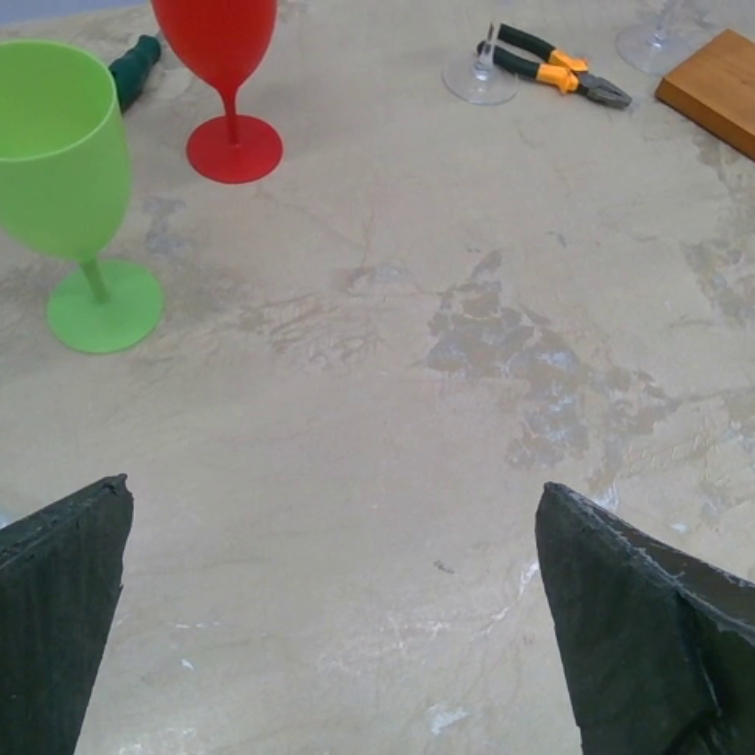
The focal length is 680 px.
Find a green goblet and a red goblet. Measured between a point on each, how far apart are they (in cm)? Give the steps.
Green goblet: pixel (19, 95), depth ~ 33.9 cm
Red goblet: pixel (209, 32), depth ~ 40.5 cm
Difference in the image plane ~ 10.4 cm
Depth difference = 40.5 - 33.9 = 6.6 cm
Total distance = sqrt(difference in the image plane**2 + depth difference**2) = sqrt(10.4**2 + 6.6**2) = 12.3 cm
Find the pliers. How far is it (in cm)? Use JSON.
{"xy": [562, 71], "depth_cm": 59.1}
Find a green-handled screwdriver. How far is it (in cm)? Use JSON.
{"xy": [131, 69], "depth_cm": 53.3}
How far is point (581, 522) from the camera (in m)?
0.12
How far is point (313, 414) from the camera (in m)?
0.43
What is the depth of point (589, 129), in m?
0.58
